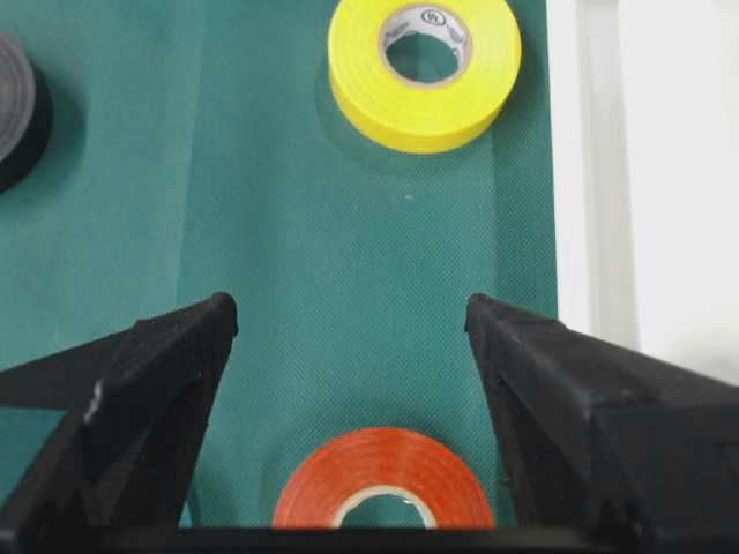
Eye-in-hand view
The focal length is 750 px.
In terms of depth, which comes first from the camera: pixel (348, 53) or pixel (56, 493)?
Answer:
Pretty sure it's pixel (56, 493).
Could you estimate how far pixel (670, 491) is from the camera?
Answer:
Maybe 78 millimeters.
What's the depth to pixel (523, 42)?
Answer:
Depth: 306 millimeters.
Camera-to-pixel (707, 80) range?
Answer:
The depth is 303 millimeters.
